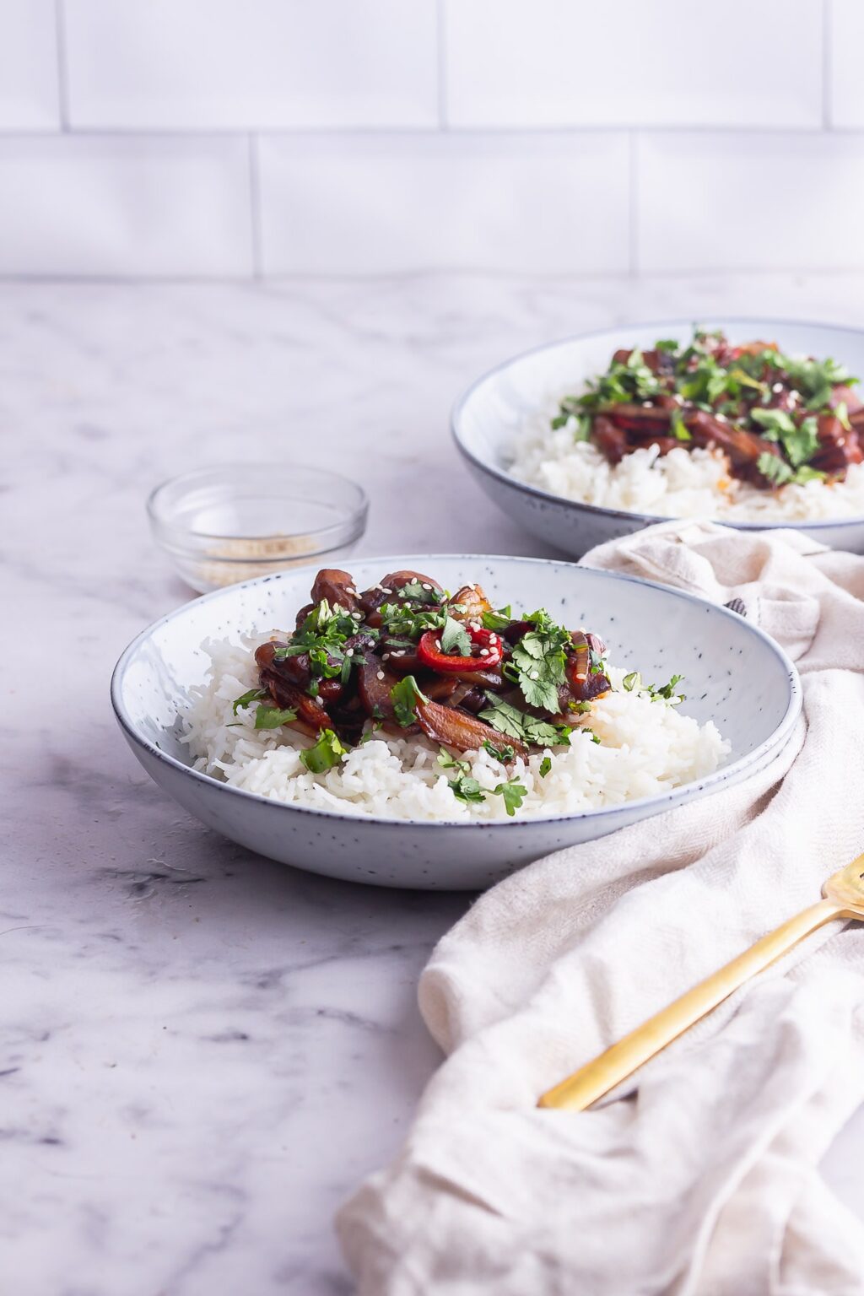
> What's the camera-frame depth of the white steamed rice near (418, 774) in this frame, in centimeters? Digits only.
73.1
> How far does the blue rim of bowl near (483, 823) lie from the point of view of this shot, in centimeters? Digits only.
68.4
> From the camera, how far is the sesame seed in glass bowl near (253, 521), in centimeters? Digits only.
105.0
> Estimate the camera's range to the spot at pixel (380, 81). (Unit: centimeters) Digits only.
147.0
